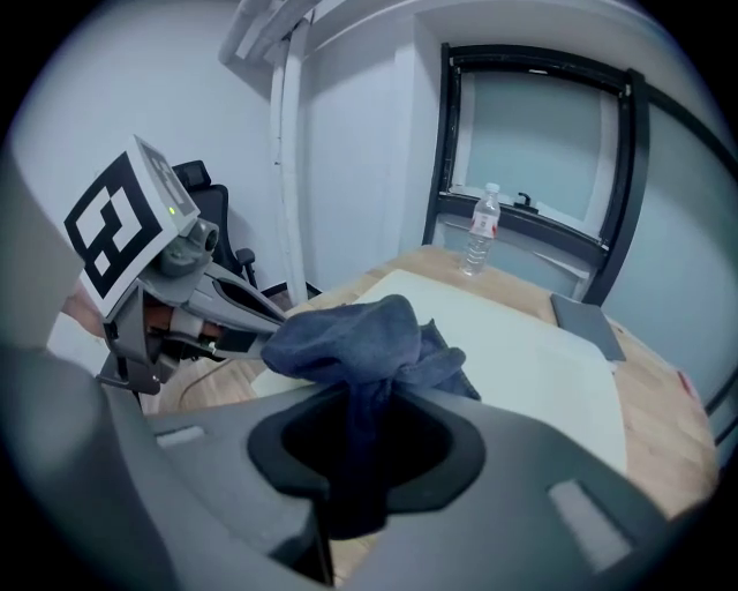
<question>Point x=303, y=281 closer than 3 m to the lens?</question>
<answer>yes</answer>
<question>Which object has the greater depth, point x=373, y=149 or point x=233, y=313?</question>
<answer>point x=373, y=149</answer>
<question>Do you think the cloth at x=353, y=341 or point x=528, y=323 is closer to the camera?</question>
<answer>cloth at x=353, y=341</answer>
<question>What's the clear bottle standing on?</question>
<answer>The wooden table</answer>
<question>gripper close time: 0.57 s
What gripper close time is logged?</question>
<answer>The logged gripper close time is 0.57 s.</answer>
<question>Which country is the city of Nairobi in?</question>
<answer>Nairobi is in Kenya.</answer>
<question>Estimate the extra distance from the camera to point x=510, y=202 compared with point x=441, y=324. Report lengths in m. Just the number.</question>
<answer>0.471</answer>
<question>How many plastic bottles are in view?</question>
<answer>There is one plastic bottle.</answer>
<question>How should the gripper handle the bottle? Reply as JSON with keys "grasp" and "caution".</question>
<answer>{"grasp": "close gently around the middle of the body and keep it upright", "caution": "thin plastic can crumple if squeezed hard"}</answer>
